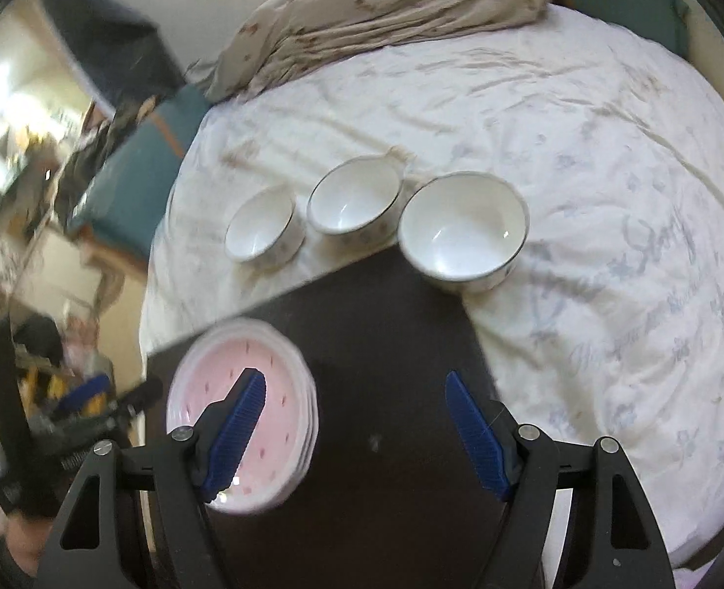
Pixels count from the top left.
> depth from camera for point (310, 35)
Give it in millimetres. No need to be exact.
~651 mm
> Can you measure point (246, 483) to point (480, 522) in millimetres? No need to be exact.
~209 mm
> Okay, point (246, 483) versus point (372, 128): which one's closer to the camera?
point (246, 483)
